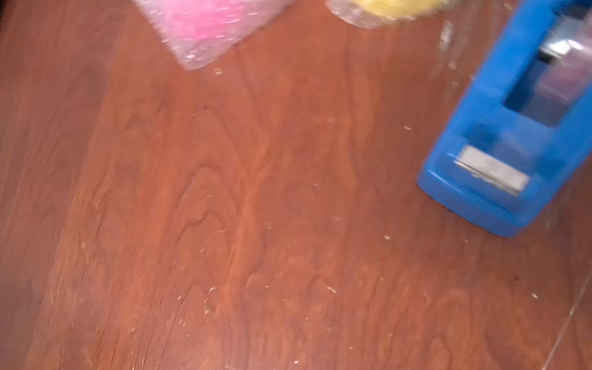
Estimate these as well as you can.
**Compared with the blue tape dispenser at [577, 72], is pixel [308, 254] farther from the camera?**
yes

